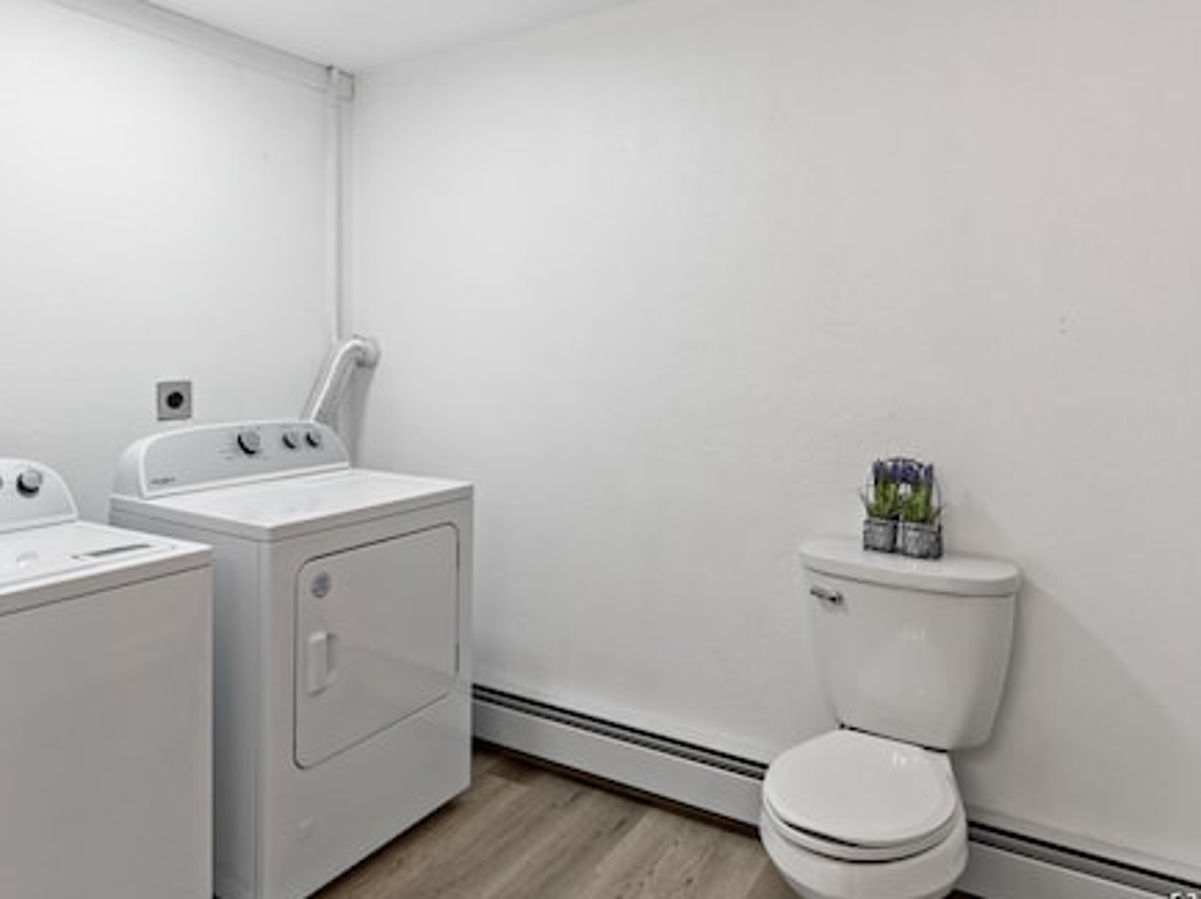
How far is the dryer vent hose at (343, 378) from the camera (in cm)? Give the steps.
Endpoints: (369, 338), (309, 421)
Real span ≈ 34.4 cm
Span in pixels = √((369 - 309)² + (421 - 338)²) = 102 px
Focal length ≈ 840 px
Depth = focal length × real span / span in pixels = 840 × 34.4 / 102 = 283.3 cm
